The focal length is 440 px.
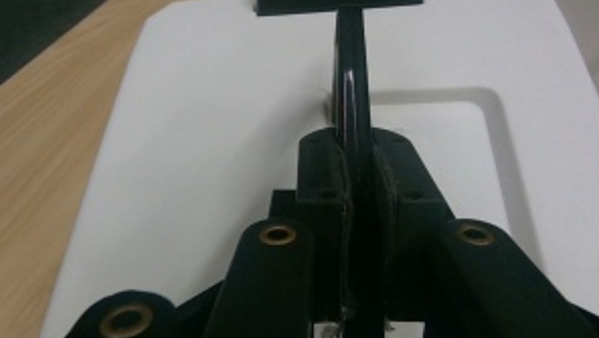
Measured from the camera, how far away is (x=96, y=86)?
435 millimetres

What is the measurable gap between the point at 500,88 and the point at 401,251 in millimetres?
103

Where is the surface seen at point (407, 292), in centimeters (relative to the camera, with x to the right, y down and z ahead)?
(1.9, 2.2, 7.9)

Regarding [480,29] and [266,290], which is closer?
[266,290]

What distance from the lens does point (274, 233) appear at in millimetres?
73

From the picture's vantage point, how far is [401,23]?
0.171 meters

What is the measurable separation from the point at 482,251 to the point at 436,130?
9.0 cm

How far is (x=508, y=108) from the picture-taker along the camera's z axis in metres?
0.148

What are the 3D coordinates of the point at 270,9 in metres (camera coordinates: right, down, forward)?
(-0.011, -0.062, 0.168)

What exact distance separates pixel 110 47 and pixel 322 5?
1.186ft

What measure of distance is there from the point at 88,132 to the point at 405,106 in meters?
0.341

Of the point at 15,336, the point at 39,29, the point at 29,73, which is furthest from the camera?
the point at 39,29

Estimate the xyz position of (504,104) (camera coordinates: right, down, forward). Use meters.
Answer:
(0.071, -0.022, 0.149)

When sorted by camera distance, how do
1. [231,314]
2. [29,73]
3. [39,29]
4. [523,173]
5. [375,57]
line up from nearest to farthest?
[231,314] < [523,173] < [375,57] < [29,73] < [39,29]

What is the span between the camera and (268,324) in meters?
0.055

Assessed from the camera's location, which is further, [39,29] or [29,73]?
[39,29]

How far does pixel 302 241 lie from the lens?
7.0 centimetres

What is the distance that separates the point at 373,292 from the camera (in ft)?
0.276

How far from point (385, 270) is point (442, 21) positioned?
12.7cm

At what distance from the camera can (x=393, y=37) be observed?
0.548 ft

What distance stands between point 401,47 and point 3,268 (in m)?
0.347

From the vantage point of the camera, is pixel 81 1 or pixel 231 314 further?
pixel 81 1

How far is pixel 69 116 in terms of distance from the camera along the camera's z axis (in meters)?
0.417
